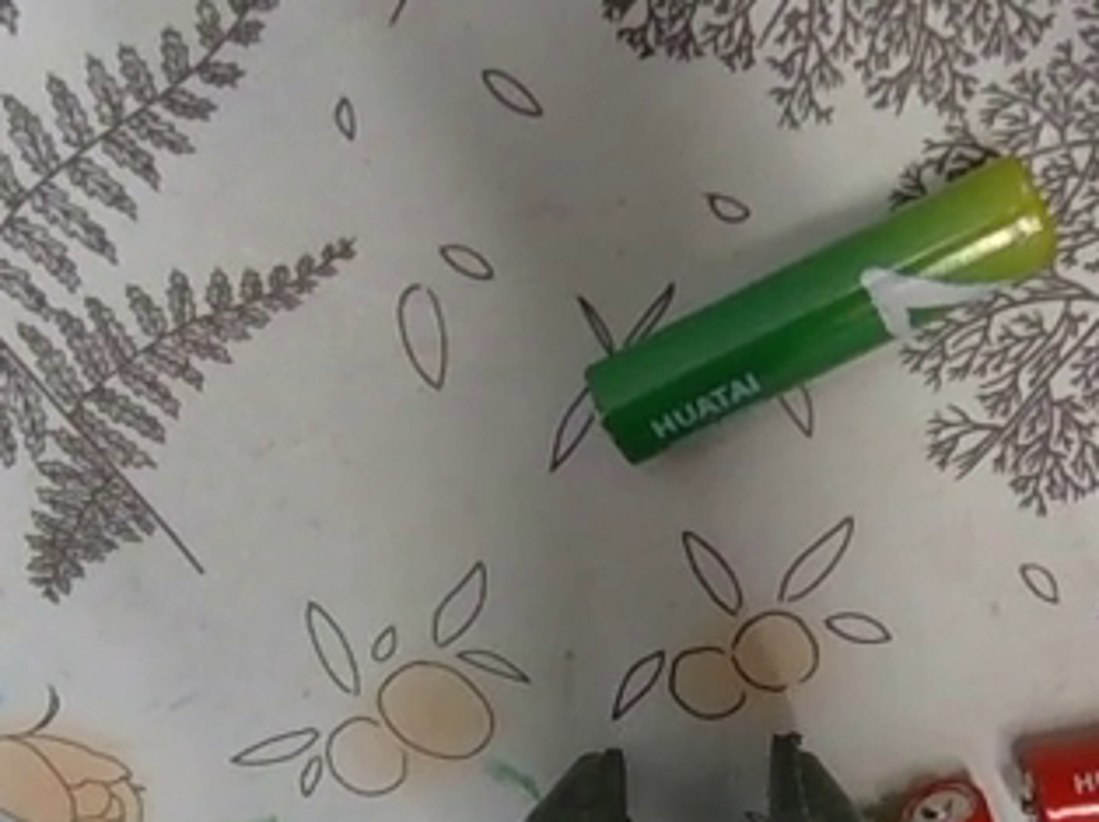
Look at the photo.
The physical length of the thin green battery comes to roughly 4.2 cm.
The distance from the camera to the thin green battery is 11.7 cm.
